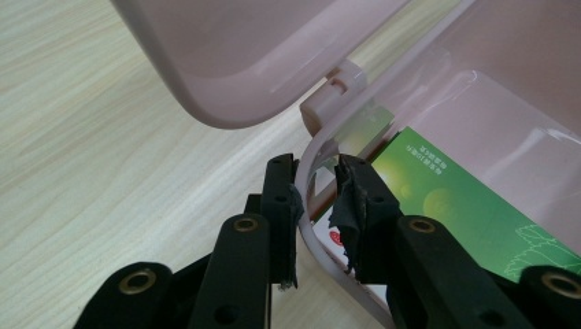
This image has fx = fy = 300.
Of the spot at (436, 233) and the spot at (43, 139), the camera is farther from the spot at (43, 139).
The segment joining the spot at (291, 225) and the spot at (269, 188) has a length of 0.013m.
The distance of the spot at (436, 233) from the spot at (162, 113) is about 0.212m.
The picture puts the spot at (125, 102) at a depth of 0.230m.
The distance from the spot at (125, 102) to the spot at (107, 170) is 0.057m.
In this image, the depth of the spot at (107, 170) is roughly 0.209m.
